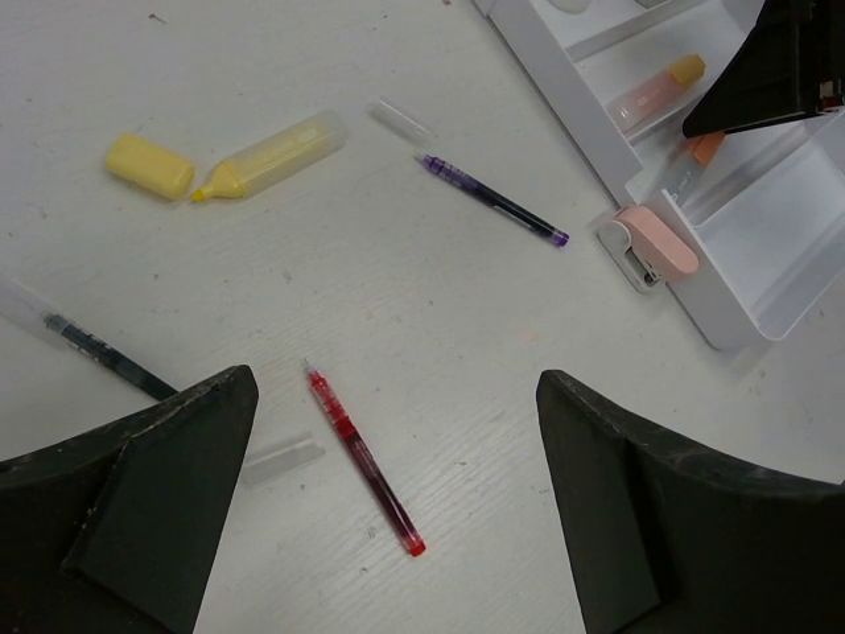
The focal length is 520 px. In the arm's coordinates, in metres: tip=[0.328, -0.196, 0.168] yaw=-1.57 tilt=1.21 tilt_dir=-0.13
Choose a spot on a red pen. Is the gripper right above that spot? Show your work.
Red pen: pixel (357, 448)
Going straight down, the gripper lands at: (313, 428)
Offset right in the picture ≈ 0.023 m
Offset up in the picture ≈ -0.010 m
Picture right, in the arm's axes = (cos(yaw), sin(yaw)) = (cos(-1.57), sin(-1.57)) = (0.001, -1.000)
Picture up, in the arm's axes = (-sin(yaw), cos(yaw)) = (1.000, 0.001)
Move = offset right × picture right + offset up × picture up = 0.023 × (0.001, -1.000) + (-0.010) × (1.000, 0.001) = (-0.010, -0.023) m
Goal = tip + move = (0.328, -0.196) + (-0.010, -0.023) = (0.318, -0.219) m
Distance to move = √((-0.010)² + (-0.023)²) = 0.025 m
Lined up (within 0.02 m)? 0.025 ≥ 0.02, so no
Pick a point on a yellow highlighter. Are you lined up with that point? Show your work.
Yellow highlighter: pixel (277, 157)
Going straight down, the gripper lands at: (313, 428)
Offset right in the picture ≈ -0.034 m
Offset up in the picture ≈ 0.155 m
Picture right, in the arm's axes = (cos(yaw), sin(yaw)) = (cos(-1.57), sin(-1.57)) = (0.001, -1.000)
Picture up, in the arm's axes = (-sin(yaw), cos(yaw)) = (1.000, 0.001)
Move = offset right × picture right + offset up × picture up = -0.034 × (0.001, -1.000) + 0.155 × (1.000, 0.001) = (0.155, 0.034) m
Goal = tip + move = (0.328, -0.196) + (0.155, 0.034) = (0.483, -0.162) m
Distance to move = √(0.155² + 0.034²) = 0.159 m
Lined up (within 0.02 m)? 0.159 ≥ 0.02, so no
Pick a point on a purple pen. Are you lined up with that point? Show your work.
Purple pen: pixel (436, 165)
Going straight down, the gripper lands at: (313, 428)
Offset right in the picture ≈ 0.068 m
Offset up in the picture ≈ 0.174 m
Picture right, in the arm's axes = (cos(yaw), sin(yaw)) = (cos(-1.57), sin(-1.57)) = (0.001, -1.000)
Picture up, in the arm's axes = (-sin(yaw), cos(yaw)) = (1.000, 0.001)
Move = offset right × picture right + offset up × picture up = 0.068 × (0.001, -1.000) + 0.174 × (1.000, 0.001) = (0.174, -0.068) m
Goal = tip + move = (0.328, -0.196) + (0.174, -0.068) = (0.502, -0.264) m
Distance to move = √(0.174² + (-0.068)²) = 0.187 m
Lined up (within 0.02 m)? 0.187 ≥ 0.02, so no
